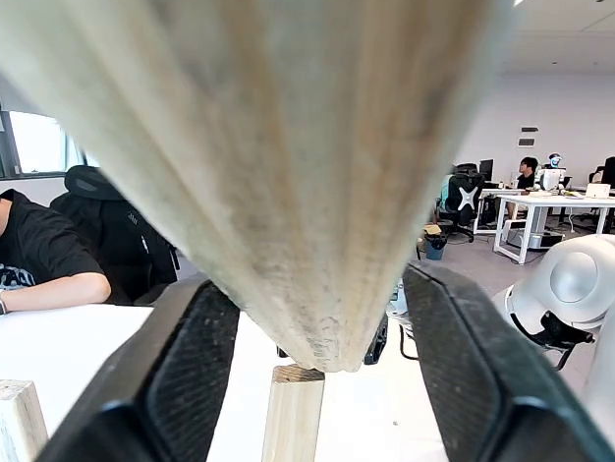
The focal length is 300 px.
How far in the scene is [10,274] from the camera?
2.722 ft

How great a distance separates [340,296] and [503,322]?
33 millimetres

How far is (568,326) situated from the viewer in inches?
10.41

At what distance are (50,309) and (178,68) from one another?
97.6 cm

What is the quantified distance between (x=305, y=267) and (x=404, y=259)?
0.02m

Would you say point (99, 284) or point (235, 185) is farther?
point (99, 284)

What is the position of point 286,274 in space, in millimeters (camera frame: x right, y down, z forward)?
(-4, 9, 62)

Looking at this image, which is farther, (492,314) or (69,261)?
(69,261)

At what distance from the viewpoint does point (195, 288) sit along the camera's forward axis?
0.07m

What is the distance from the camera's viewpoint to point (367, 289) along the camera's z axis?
0.224ft

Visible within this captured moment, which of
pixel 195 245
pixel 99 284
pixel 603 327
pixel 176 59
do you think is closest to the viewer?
pixel 176 59

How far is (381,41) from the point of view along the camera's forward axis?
0.03 meters

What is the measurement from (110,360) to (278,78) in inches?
2.23

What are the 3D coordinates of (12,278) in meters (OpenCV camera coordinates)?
(-0.815, 0.132, 0.829)

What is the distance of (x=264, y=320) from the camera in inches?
3.39

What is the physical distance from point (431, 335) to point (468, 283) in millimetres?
15

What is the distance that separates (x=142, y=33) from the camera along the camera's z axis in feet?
0.11

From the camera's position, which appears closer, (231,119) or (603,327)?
(231,119)

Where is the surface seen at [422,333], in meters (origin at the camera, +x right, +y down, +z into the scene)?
(0.030, 0.027, 0.075)

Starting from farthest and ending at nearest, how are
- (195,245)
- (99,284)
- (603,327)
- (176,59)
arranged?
(99,284), (603,327), (195,245), (176,59)

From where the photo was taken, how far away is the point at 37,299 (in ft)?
2.40

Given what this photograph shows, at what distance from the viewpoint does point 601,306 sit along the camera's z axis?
0.23 meters

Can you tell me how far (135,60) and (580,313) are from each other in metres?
0.34
